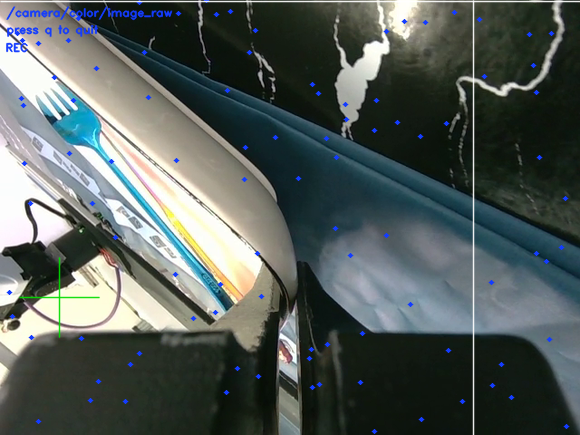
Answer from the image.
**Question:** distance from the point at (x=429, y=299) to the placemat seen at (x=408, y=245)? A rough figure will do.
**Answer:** 1 inch

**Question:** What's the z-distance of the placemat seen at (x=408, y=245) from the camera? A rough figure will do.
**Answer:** 5 inches

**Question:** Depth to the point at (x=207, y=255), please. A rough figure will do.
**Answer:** 8 inches

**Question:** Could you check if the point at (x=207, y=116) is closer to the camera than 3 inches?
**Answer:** no

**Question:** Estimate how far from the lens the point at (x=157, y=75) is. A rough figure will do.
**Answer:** 7 inches

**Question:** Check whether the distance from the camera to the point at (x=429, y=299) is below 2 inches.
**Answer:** no

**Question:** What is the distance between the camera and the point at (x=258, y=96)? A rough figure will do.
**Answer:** 5 inches

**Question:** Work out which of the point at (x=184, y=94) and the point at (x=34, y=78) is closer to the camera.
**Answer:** the point at (x=184, y=94)

